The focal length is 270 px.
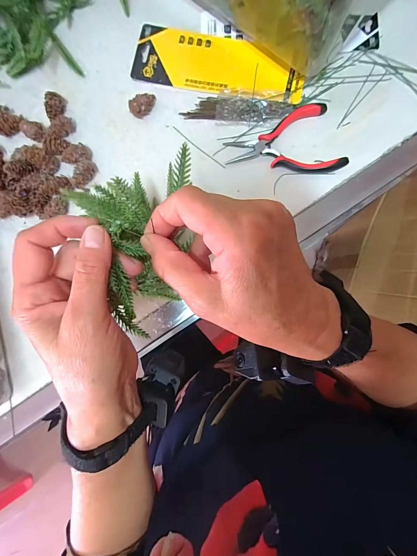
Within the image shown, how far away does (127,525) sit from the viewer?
8.94 inches

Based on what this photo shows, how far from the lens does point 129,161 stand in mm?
347

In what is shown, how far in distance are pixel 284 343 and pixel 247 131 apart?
0.924 ft

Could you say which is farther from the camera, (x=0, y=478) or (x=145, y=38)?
(x=0, y=478)

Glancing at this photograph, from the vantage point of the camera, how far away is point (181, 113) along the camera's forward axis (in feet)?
1.14

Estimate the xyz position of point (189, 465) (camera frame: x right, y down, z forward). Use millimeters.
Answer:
(-19, 186, 268)

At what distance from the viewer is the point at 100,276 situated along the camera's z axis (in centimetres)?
16.3

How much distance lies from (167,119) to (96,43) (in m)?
0.15

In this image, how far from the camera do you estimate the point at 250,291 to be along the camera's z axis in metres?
0.14

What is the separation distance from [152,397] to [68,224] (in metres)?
0.15

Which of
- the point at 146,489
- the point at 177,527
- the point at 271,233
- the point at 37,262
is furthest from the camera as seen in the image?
the point at 146,489

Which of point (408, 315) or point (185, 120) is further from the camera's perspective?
point (408, 315)

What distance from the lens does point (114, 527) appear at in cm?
22.2

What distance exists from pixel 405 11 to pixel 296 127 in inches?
7.58

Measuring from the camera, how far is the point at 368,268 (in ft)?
2.40

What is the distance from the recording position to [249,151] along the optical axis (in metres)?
0.33

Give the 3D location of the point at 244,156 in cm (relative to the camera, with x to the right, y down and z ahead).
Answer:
(4.5, -15.0, 33.3)

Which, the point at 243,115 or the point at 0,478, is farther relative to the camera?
the point at 0,478

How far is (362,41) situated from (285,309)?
391mm

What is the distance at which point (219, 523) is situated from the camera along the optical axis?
7.96 inches

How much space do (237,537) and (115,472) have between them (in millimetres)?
99

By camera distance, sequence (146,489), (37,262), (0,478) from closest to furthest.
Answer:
(37,262), (146,489), (0,478)

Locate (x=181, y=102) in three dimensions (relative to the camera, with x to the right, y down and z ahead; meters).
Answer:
(-0.035, -0.228, 0.350)
